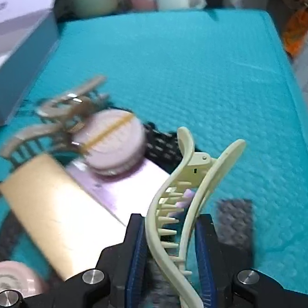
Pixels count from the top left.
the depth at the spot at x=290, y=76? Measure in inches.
roughly 10.6 in

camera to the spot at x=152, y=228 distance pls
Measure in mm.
roughly 113 mm

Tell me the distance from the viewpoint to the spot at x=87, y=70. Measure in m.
roughly 0.344 m

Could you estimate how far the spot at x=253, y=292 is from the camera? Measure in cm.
roughly 6.8 cm

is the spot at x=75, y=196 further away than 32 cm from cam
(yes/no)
no

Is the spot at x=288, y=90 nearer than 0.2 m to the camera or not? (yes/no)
no

